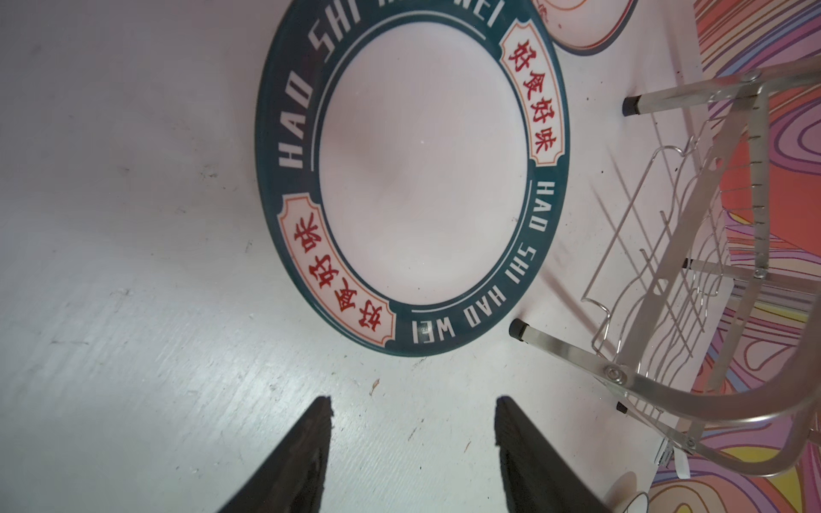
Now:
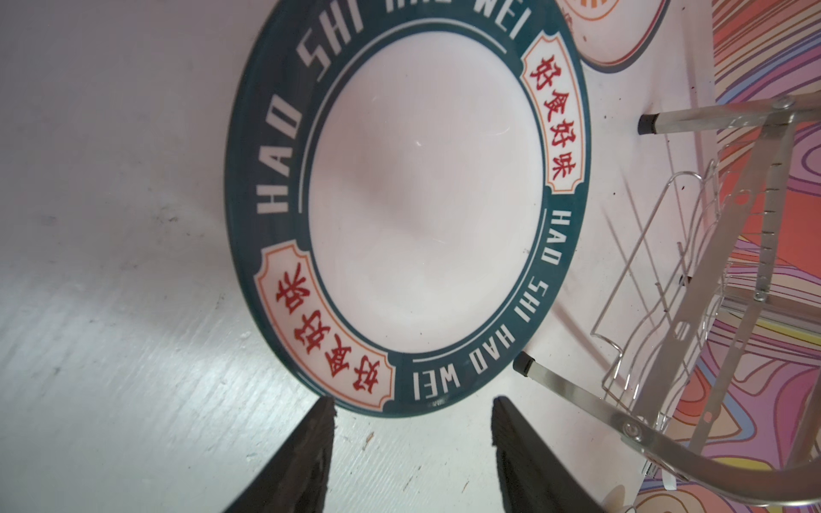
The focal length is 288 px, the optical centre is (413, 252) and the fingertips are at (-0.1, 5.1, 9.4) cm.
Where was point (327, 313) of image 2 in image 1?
[336, 259]
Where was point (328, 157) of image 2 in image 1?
[335, 128]
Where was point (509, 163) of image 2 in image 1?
[494, 138]
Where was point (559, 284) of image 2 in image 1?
[546, 249]
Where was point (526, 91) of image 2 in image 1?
[506, 73]
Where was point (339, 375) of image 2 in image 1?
[346, 311]
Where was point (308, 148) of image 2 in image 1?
[318, 117]
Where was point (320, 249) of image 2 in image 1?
[329, 204]
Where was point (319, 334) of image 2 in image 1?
[329, 274]
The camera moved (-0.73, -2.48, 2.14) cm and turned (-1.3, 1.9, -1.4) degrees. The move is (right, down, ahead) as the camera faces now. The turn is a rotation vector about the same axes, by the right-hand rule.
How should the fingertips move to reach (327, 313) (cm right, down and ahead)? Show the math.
In image 1: (336, 259)
Lens distortion: small
With the camera's turn undone = (336, 259) rotated by (1.3, -1.9, 1.4) degrees = (326, 250)
Shift in y = 250 - 313 = -63 px
Pixels from centre = 250 - 252 = -2 px
Depth = (focal length * move down - pixels from centre * move ahead) / shift = (288 * (-2.48) - (-2) * 2.14) / (-63) = (-714.24 - (-4.28)) / (-63) = -709.96 / (-63) = 11.3 cm
Right of the camera ≈ -3.4 cm
Down from the camera ≈ 2.2 cm
Offset = (right, down, depth) - fingertips = (-3.4, 2.2, 11.3) - (-0.1, 5.1, 9.4) = (-3.3, -2.9, 1.9) cm
Between the fingers? no
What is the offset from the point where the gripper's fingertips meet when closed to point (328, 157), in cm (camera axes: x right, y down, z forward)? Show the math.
In image 1: (335, 128)
Lens distortion: small, but non-square pixels can throw off triangulation
Depth by eye ≈ 11.0 cm
Right of the camera ≈ -3.3 cm
Down from the camera ≈ -3.4 cm
Offset = (right, down, depth) - fingertips = (-3.3, -3.4, 11.0) - (-0.1, 5.1, 9.4) = (-3.2, -8.5, 1.6) cm
Between the fingers? no
